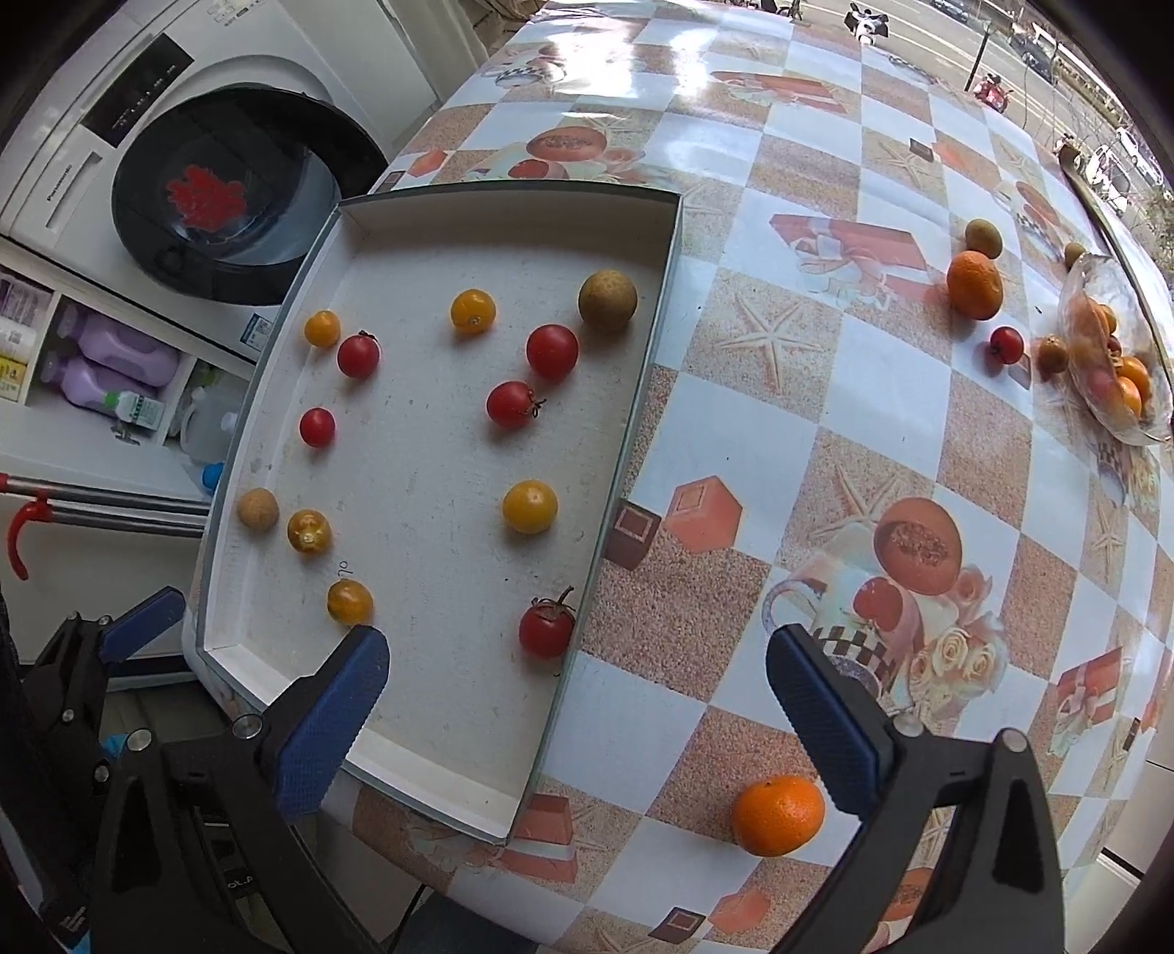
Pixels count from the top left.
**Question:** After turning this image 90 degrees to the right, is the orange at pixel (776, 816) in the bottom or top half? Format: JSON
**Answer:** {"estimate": "bottom"}

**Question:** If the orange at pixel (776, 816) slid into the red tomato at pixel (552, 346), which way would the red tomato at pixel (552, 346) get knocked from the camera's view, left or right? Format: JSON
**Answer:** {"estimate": "left"}

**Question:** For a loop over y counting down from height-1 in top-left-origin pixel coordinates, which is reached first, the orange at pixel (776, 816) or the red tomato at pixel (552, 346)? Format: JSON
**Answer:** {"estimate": "the orange"}

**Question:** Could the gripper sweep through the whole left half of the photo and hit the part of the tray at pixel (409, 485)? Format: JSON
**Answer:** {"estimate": "yes"}

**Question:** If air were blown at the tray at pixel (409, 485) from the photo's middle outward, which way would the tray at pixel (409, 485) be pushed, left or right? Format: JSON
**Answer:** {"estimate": "left"}

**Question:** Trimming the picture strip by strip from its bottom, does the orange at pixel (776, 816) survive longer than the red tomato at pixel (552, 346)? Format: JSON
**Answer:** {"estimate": "no"}

